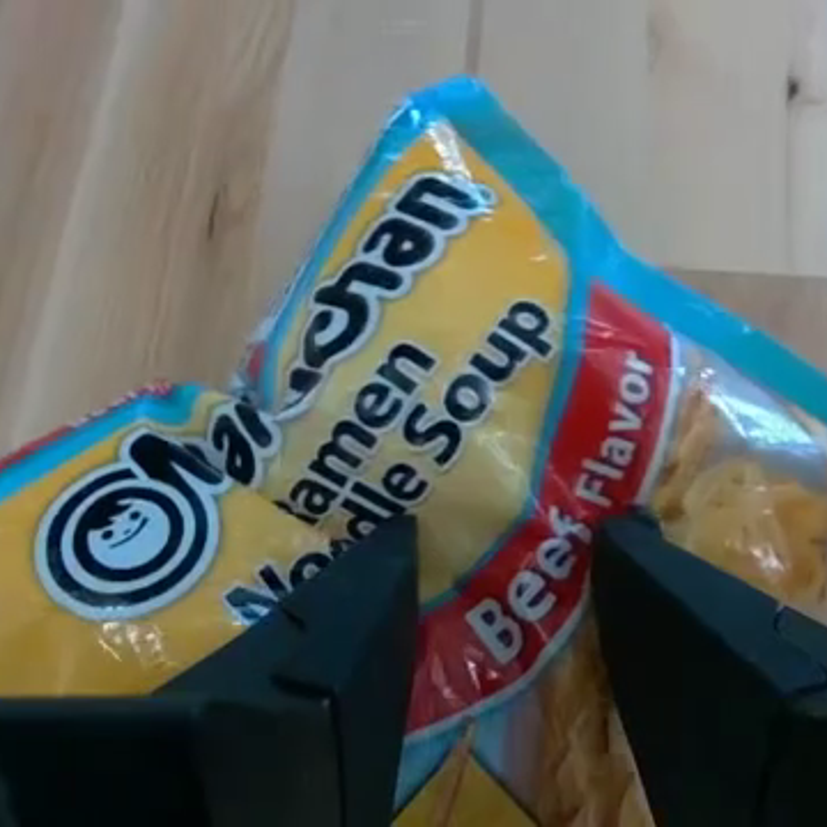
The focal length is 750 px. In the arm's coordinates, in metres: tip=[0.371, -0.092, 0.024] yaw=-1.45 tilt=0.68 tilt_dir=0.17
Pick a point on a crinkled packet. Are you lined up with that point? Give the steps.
Crinkled packet: at (504, 389)
Where the gripper would land if lowered straight down: (500, 551)
Offset right in the picture ≈ 0.001 m
Offset up in the picture ≈ 0.021 m
Picture right, in the arm's axes = (cos(yaw), sin(yaw)) = (cos(-1.45), sin(-1.45)) = (0.121, -0.993)
Picture up, in the arm's axes = (-sin(yaw), cos(yaw)) = (0.993, 0.121)
Move = offset right × picture right + offset up × picture up = 0.001 × (0.121, -0.993) + 0.021 × (0.993, 0.121) = (0.021, 0.002) m
New position = tip + move = (0.371, -0.092) + (0.021, 0.002) = (0.392, -0.090) m
Distance to move = √(0.021² + 0.002²) = 0.021 m
Lined up (within 0.02 m)? 0.021 ≥ 0.02, so no
